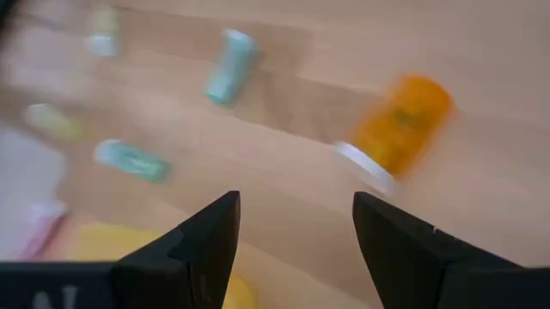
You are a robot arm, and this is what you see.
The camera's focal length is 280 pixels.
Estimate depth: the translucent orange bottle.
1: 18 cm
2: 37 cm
1: 18 cm
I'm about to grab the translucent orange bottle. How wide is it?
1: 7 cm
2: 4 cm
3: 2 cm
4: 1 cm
2: 4 cm
